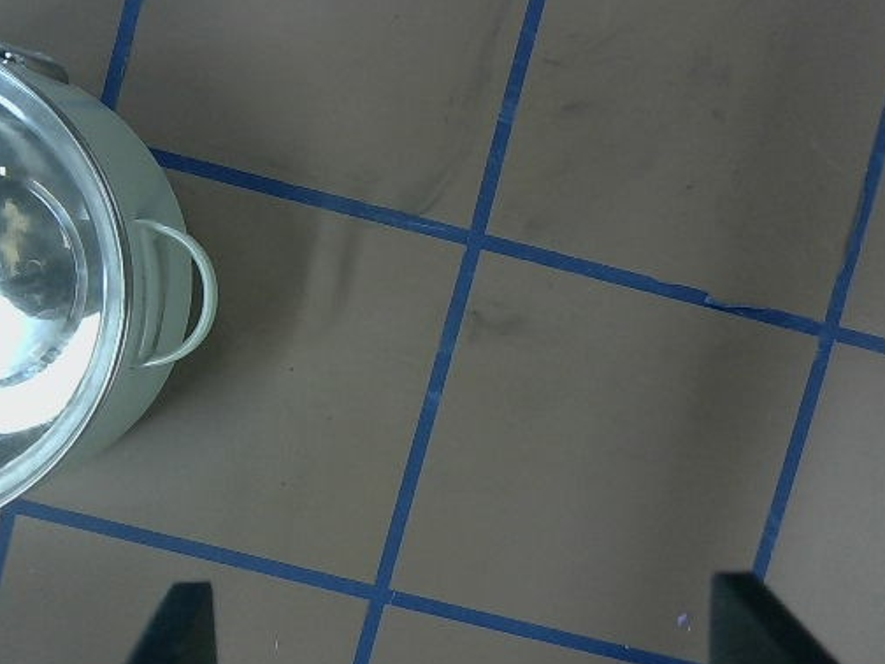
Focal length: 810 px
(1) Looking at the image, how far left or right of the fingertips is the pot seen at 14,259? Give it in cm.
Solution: Best guess: 20.8 centimetres to the left.
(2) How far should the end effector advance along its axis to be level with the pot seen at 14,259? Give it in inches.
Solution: Still 10.3 inches.
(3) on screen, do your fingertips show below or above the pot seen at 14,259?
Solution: In the image, the fingertips are below the pot seen at 14,259.
